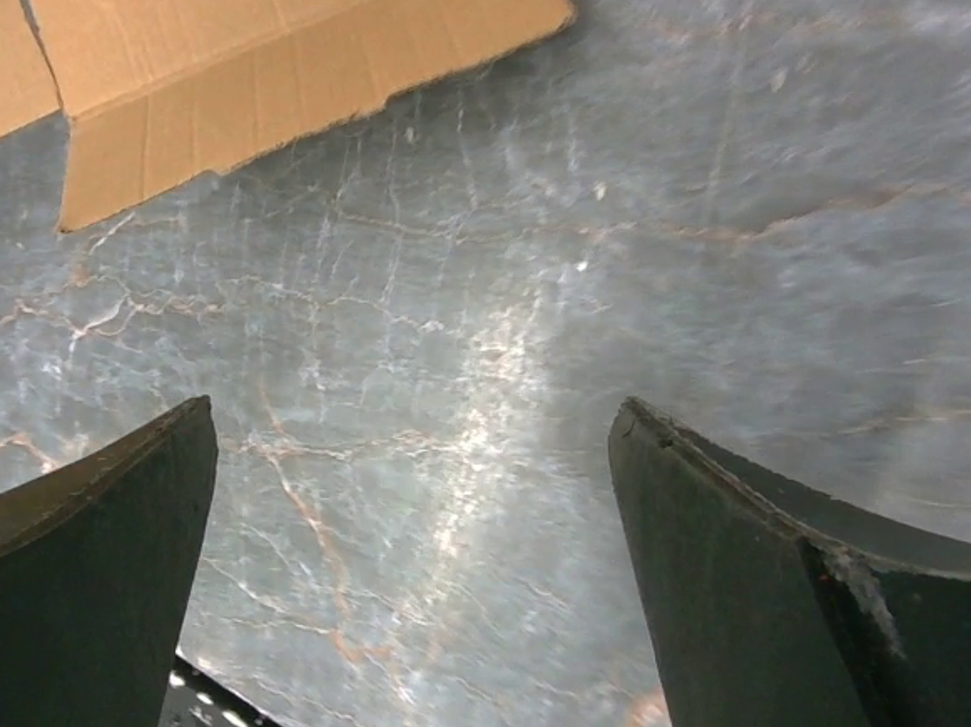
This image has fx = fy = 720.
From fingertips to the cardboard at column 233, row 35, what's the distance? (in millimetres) roughly 174 millimetres
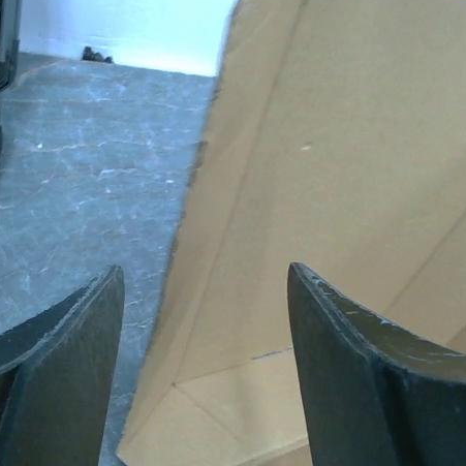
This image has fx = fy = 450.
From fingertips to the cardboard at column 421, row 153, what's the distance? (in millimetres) roughly 150 millimetres
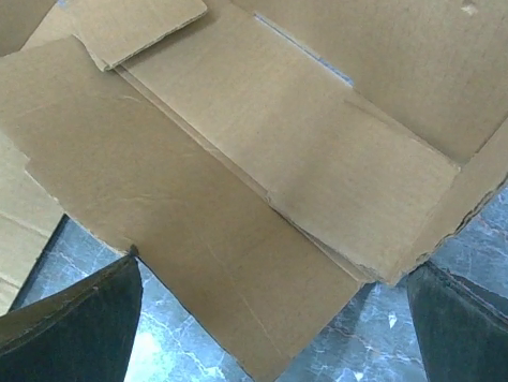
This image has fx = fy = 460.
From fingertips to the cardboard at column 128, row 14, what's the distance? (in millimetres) roughly 120 millimetres
